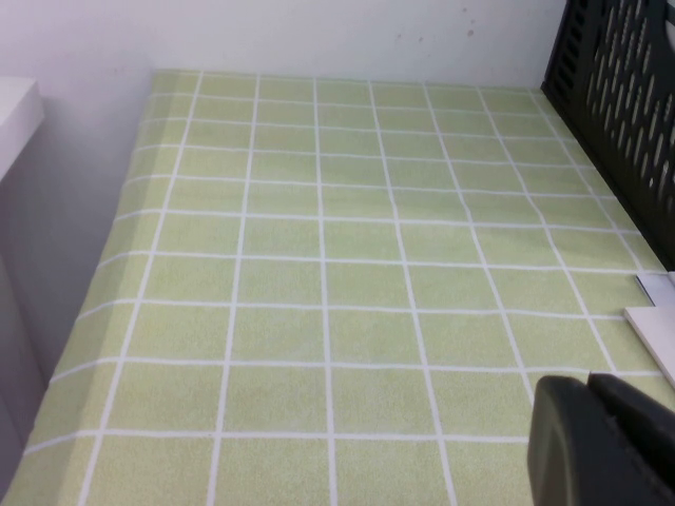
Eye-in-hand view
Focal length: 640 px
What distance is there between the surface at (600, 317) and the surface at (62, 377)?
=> 27.1 centimetres
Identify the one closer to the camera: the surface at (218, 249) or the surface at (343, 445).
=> the surface at (343, 445)
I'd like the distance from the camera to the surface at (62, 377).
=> 29.0 centimetres
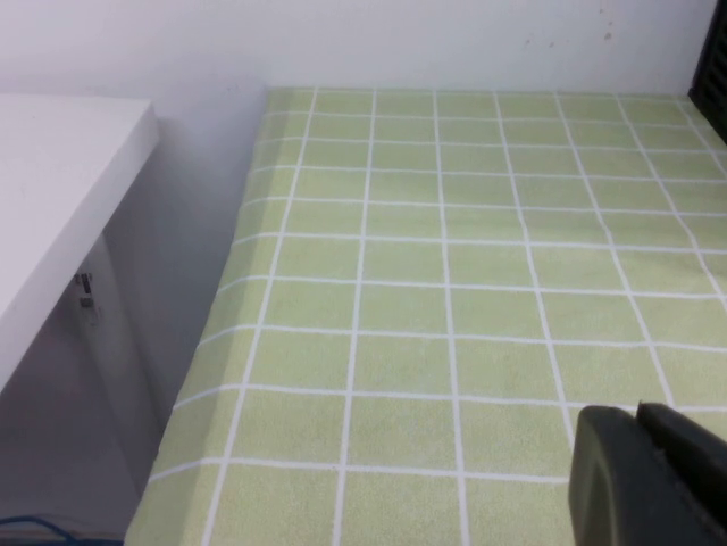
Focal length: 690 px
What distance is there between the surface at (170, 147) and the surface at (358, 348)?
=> 34.4 centimetres
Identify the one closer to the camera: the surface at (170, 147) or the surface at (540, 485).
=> the surface at (540, 485)
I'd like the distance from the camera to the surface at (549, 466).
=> 27.7 centimetres
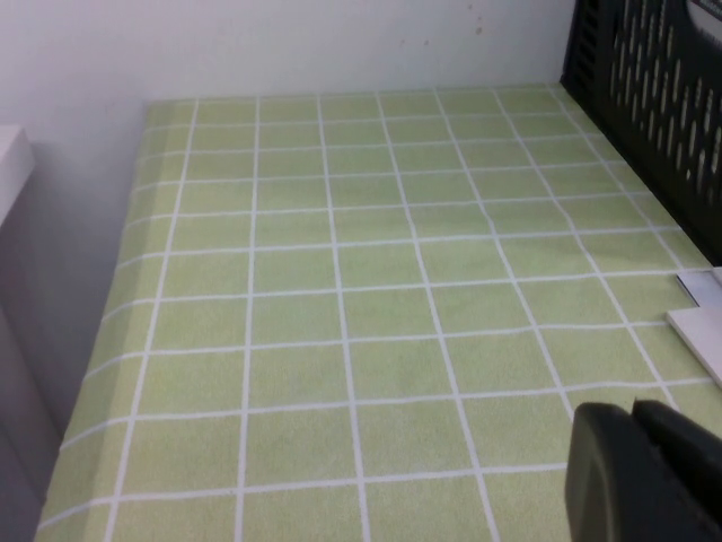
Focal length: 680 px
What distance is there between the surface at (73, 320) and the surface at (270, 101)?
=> 29.7 centimetres
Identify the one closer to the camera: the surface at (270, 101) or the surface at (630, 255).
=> the surface at (630, 255)
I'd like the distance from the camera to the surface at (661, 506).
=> 8.1 centimetres
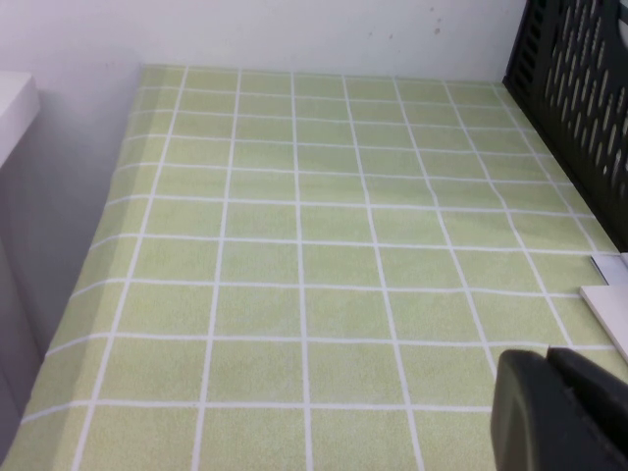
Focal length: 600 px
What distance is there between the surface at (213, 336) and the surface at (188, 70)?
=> 32.1 centimetres
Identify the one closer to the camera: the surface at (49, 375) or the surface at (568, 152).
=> the surface at (49, 375)
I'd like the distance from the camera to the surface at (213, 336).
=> 29.7 centimetres
